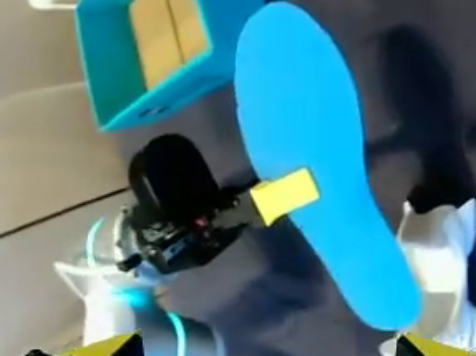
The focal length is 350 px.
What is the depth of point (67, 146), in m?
1.493
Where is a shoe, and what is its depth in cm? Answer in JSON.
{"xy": [446, 262], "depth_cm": 33.1}
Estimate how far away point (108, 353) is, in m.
0.088
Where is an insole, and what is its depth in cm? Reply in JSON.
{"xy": [322, 169], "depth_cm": 22.2}
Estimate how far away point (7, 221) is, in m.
1.203
